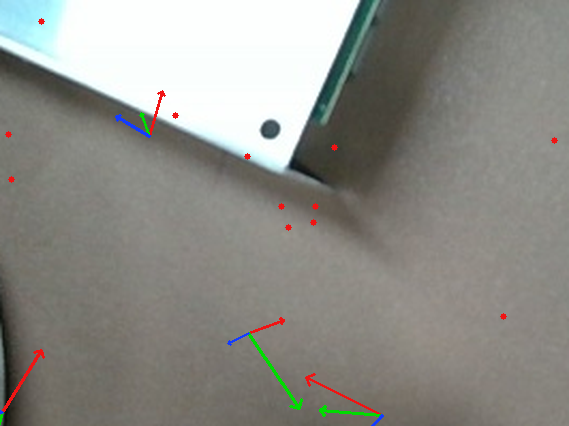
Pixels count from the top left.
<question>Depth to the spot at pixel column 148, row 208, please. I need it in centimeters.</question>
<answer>roughly 17.1 centimetres</answer>
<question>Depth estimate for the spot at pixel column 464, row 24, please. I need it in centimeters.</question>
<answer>roughly 15.7 centimetres</answer>
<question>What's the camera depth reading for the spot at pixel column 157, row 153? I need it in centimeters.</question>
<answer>roughly 17.1 centimetres</answer>
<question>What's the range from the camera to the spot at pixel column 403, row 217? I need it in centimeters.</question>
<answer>roughly 15.8 centimetres</answer>
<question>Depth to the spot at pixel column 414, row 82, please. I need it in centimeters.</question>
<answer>roughly 15.9 centimetres</answer>
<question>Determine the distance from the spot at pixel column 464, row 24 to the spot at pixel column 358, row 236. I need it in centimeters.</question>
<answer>roughly 4.4 centimetres</answer>
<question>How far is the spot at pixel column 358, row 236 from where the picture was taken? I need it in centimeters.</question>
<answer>roughly 16.0 centimetres</answer>
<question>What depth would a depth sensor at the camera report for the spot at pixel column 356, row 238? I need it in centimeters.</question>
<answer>roughly 16.0 centimetres</answer>
